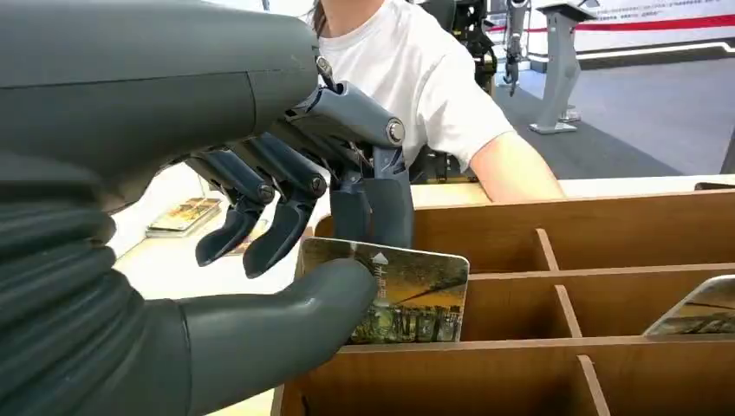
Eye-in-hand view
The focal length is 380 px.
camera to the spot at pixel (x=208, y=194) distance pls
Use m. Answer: ~0.57 m
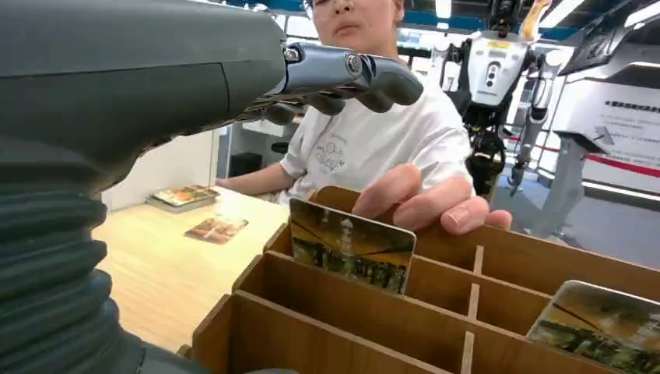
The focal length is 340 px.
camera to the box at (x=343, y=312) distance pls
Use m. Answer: ~0.14 m
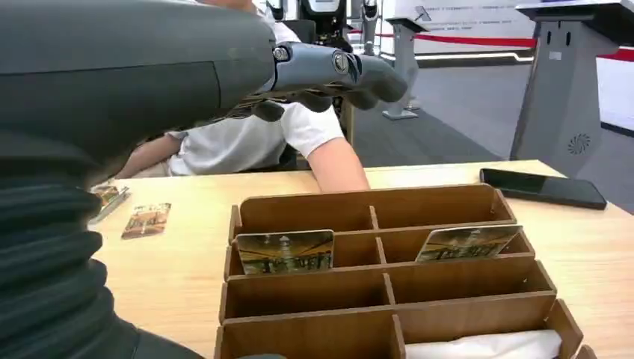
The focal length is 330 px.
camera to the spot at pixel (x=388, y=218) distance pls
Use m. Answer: ~0.23 m
